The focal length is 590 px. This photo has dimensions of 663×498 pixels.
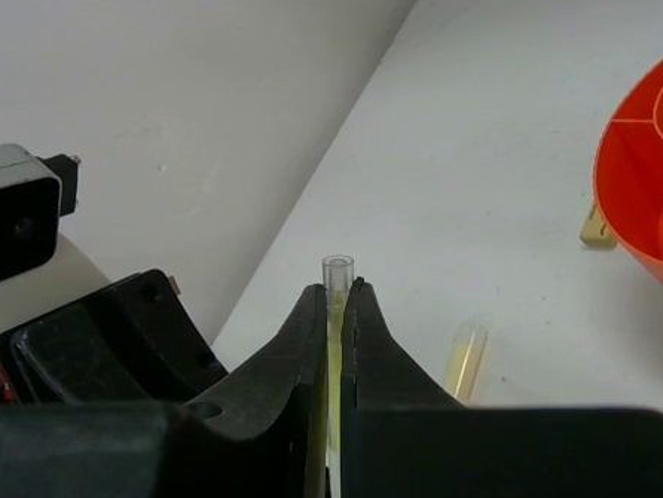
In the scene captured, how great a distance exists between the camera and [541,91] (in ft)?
1.702

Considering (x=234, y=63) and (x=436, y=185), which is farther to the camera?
(x=234, y=63)

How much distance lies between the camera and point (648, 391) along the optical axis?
12.27 inches

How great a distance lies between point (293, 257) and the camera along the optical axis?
2.388ft

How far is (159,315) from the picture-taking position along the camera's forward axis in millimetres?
216

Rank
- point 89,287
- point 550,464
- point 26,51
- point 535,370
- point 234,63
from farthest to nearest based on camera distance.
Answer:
point 234,63
point 26,51
point 535,370
point 89,287
point 550,464

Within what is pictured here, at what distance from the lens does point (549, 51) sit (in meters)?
0.542

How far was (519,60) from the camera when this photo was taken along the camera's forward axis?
57.3 centimetres

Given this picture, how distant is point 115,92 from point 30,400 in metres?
0.601

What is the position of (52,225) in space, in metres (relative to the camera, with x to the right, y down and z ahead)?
(-0.098, -0.009, 0.211)

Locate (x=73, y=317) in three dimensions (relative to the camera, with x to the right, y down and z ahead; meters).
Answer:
(-0.086, 0.023, 0.201)

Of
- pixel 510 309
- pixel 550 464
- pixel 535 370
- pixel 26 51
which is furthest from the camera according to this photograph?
pixel 26 51

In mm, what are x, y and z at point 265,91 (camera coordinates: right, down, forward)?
(-90, -215, 797)

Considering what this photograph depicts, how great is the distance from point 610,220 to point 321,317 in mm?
204

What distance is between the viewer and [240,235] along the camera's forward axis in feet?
2.647

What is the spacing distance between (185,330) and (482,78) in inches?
19.50

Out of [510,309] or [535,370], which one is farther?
[510,309]

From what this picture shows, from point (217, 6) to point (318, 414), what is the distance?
0.774 metres

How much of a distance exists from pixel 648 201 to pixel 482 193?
0.212m

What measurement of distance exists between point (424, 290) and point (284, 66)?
44.0 centimetres

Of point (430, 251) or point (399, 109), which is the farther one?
point (399, 109)

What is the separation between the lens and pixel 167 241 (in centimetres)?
76.5

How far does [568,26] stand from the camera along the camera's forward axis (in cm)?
54.0
